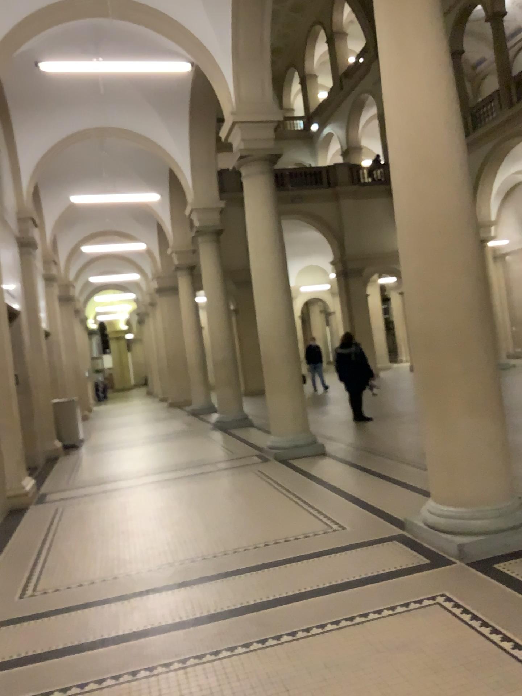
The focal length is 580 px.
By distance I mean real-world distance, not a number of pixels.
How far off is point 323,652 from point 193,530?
2.29m

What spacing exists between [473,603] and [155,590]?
6.28ft

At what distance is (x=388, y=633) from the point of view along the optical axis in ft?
9.29

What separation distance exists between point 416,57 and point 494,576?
333cm

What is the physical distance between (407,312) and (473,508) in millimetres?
1366

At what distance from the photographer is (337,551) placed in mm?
3984

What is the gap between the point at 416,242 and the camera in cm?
392

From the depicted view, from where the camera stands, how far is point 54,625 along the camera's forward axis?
3.36m

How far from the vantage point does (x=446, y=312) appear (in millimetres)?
3889

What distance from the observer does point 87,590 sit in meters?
3.83

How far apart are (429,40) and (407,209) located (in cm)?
116

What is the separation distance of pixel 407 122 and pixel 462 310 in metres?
1.32

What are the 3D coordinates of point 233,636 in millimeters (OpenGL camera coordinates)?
(-134, -1526, -2998)

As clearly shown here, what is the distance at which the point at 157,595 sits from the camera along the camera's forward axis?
3.61 metres

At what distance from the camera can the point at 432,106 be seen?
389cm

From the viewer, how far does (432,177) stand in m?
3.87

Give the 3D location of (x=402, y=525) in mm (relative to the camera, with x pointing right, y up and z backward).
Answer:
(1072, -1385, -4367)

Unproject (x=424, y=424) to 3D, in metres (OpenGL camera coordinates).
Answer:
(1.12, -0.57, -3.96)
